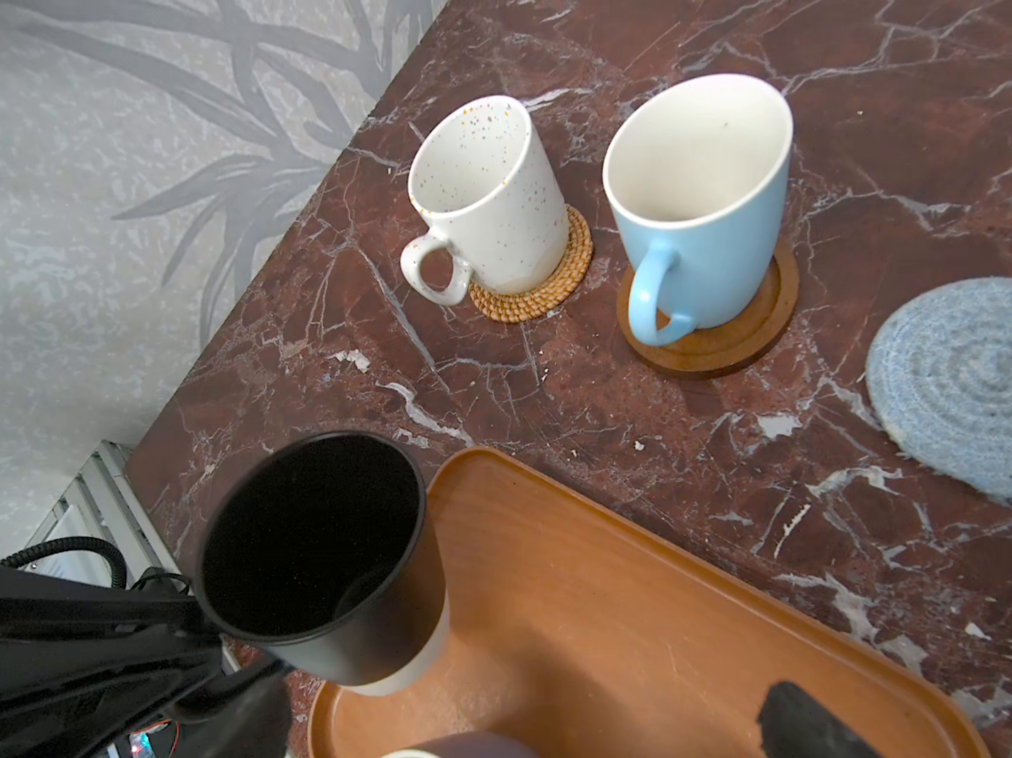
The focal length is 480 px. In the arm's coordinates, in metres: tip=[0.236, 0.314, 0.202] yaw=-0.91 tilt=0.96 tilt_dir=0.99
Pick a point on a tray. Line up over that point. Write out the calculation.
Tray: at (618, 654)
Spot straight below the gripper: (664, 675)
Error right in the picture ≈ -0.023 m
Error up in the picture ≈ 0.010 m
Picture right, in the arm's axes = (cos(yaw), sin(yaw)) = (cos(-0.91), sin(-0.91)) = (0.614, -0.790)
Picture up, in the arm's axes = (-sin(yaw), cos(yaw)) = (0.790, 0.614)
Move = error right * picture right + error up * picture up = -0.023 * (0.614, -0.790) + 0.010 * (0.790, 0.614) = (-0.006, 0.024) m
Target = tip + move = (0.236, 0.314) + (-0.006, 0.024) = (0.230, 0.338) m
Length of the move = sqrt((-0.006)^2 + 0.024^2) = 0.025 m
Already lined up (within 0.02 m)? 0.025 >= 0.02, so no
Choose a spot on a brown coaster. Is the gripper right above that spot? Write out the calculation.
Brown coaster: at (509, 308)
Spot straight below the gripper: (664, 675)
Error right in the picture ≈ -0.086 m
Error up in the picture ≈ 0.242 m
Picture right, in the arm's axes = (cos(yaw), sin(yaw)) = (cos(-0.91), sin(-0.91)) = (0.614, -0.790)
Picture up, in the arm's axes = (-sin(yaw), cos(yaw)) = (0.790, 0.614)
Move = error right * picture right + error up * picture up = -0.086 * (0.614, -0.790) + 0.242 * (0.790, 0.614) = (0.138, 0.217) m
Target = tip + move = (0.236, 0.314) + (0.138, 0.217) = (0.374, 0.531) m
Length of the move = sqrt(0.138^2 + 0.217^2) = 0.257 m
Lined up (within 0.02 m)? 0.257 >= 0.02, so no
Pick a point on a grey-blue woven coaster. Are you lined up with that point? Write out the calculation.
Grey-blue woven coaster: at (1011, 376)
Spot straight below the gripper: (664, 675)
Error right in the picture ≈ 0.180 m
Error up in the picture ≈ 0.124 m
Picture right, in the arm's axes = (cos(yaw), sin(yaw)) = (cos(-0.91), sin(-0.91)) = (0.614, -0.790)
Picture up, in the arm's axes = (-sin(yaw), cos(yaw)) = (0.790, 0.614)
Move = error right * picture right + error up * picture up = 0.180 * (0.614, -0.790) + 0.124 * (0.790, 0.614) = (0.208, -0.066) m
Target = tip + move = (0.236, 0.314) + (0.208, -0.066) = (0.444, 0.248) m
Length of the move = sqrt(0.208^2 + (-0.066)^2) = 0.218 m
Lined up (within 0.02 m)? 0.218 >= 0.02, so no
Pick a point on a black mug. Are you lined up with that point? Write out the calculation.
Black mug: at (282, 556)
Spot straight below the gripper: (664, 675)
Error right in the picture ≈ -0.145 m
Error up in the picture ≈ 0.048 m
Picture right, in the arm's axes = (cos(yaw), sin(yaw)) = (cos(-0.91), sin(-0.91)) = (0.614, -0.790)
Picture up, in the arm's axes = (-sin(yaw), cos(yaw)) = (0.790, 0.614)
Move = error right * picture right + error up * picture up = -0.145 * (0.614, -0.790) + 0.048 * (0.790, 0.614) = (-0.051, 0.144) m
Target = tip + move = (0.236, 0.314) + (-0.051, 0.144) = (0.185, 0.458) m
Length of the move = sqrt((-0.051)^2 + 0.144^2) = 0.153 m
Lined up (within 0.02 m)? 0.153 >= 0.02, so no
